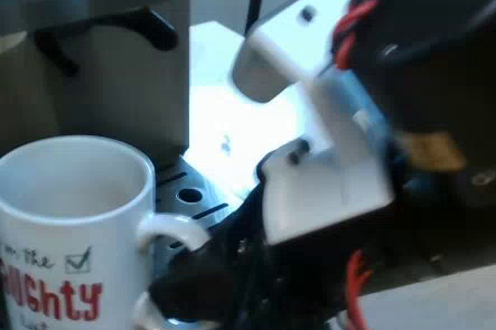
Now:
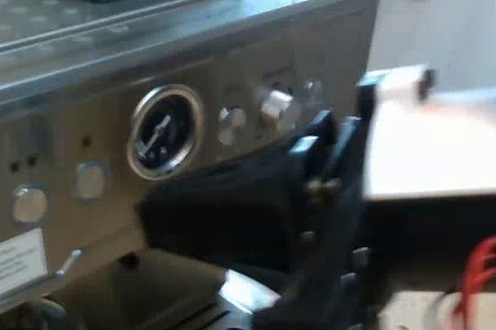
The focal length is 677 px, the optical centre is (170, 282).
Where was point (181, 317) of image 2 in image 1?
hidden
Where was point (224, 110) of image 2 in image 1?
out of view
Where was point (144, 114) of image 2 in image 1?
out of view
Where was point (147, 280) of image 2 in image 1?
[99, 123]
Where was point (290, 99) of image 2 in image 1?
out of view
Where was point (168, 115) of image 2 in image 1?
out of view
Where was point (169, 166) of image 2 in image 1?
out of view
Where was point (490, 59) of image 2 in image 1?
out of view
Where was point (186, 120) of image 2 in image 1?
out of view
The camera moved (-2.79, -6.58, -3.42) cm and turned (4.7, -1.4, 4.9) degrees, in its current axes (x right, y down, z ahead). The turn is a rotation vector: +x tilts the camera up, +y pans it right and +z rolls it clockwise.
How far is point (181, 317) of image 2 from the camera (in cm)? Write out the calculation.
Same point in image 1: hidden, so can't triangulate
Estimated depth ≈ 55.0 cm
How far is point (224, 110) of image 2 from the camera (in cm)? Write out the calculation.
Same point in image 1: out of view, so can't triangulate
Estimated depth ≈ 32.7 cm
